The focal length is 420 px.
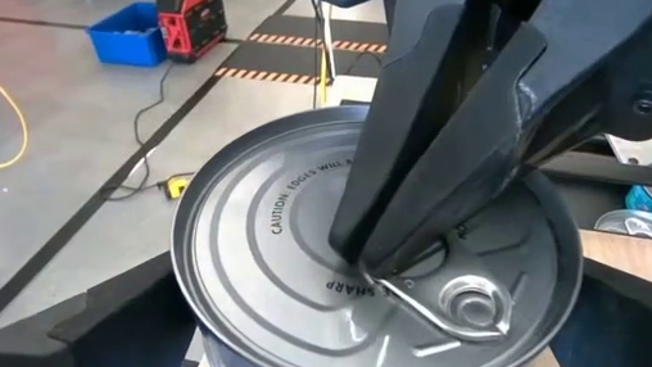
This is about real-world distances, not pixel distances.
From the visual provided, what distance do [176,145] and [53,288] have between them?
0.807 m

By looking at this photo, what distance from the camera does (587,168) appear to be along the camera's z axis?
40.1 centimetres

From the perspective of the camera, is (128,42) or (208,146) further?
(128,42)

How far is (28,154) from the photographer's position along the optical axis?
6.154 feet

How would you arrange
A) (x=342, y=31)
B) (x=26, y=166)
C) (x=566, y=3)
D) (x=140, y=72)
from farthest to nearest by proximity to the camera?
(x=342, y=31) → (x=140, y=72) → (x=26, y=166) → (x=566, y=3)

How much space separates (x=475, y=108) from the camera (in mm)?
77

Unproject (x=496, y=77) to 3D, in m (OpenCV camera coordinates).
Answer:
(0.031, -0.019, 0.076)

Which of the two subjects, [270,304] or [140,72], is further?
[140,72]

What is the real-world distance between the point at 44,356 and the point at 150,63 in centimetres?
279.6

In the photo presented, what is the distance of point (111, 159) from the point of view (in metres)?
1.854

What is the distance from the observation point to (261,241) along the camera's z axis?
91 mm

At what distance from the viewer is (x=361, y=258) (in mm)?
85

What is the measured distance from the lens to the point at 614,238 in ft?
0.536

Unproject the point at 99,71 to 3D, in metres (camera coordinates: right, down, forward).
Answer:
(-1.370, -0.679, 2.507)

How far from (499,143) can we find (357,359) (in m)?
0.047

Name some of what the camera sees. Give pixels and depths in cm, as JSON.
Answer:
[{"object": "can", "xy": [377, 297], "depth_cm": 8.3}]

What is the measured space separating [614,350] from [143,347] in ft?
0.285

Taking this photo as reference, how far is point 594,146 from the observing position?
0.443 m
